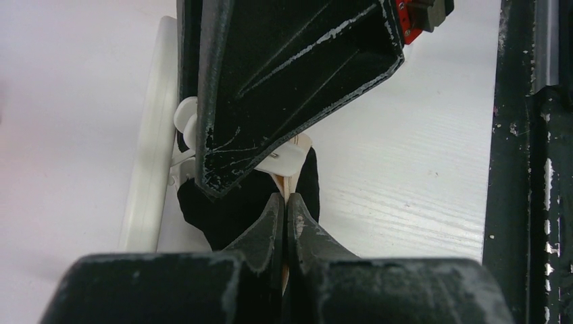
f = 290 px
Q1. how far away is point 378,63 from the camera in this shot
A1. 9.7 centimeters.

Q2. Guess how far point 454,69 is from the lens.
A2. 29.2 centimeters.

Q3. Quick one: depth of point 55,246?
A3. 25.9 centimeters.

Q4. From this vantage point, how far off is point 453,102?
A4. 28.1 centimeters.

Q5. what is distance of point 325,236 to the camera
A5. 9.0 centimeters.

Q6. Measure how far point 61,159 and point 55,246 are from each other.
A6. 8.4 centimeters.

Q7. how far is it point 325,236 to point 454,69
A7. 28.0 centimeters.

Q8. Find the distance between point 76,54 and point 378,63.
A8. 36.6 centimeters.

